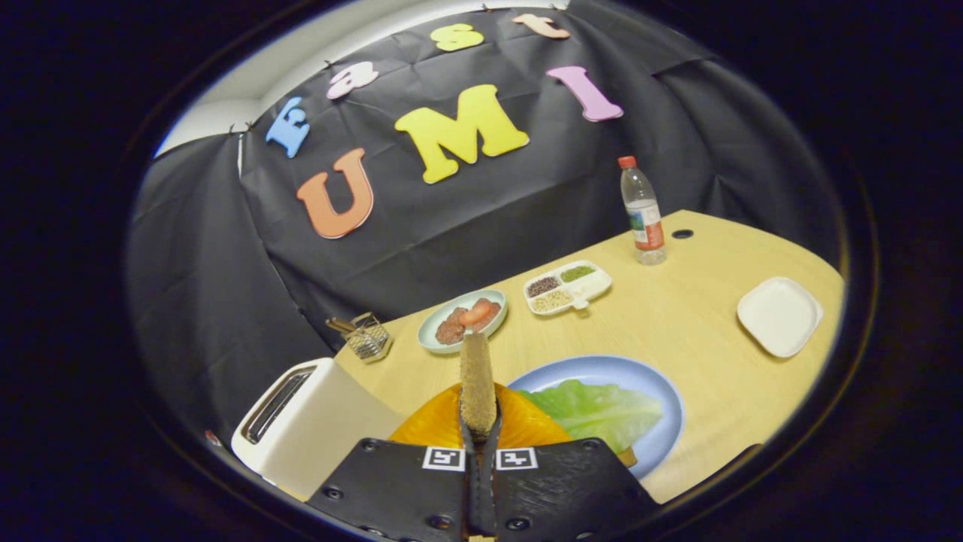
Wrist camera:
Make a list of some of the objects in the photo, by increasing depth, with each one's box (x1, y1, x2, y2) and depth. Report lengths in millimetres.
- green lettuce leaf: [520, 379, 662, 453], 148 mm
- plastic bottle: [618, 156, 666, 265], 346 mm
- white divided tray: [523, 260, 612, 315], 415 mm
- sliced meat: [436, 307, 467, 345], 472 mm
- metal wire basket: [342, 312, 393, 363], 485 mm
- yellow foam letter: [395, 84, 530, 184], 604 mm
- orange foam letter: [296, 148, 373, 239], 712 mm

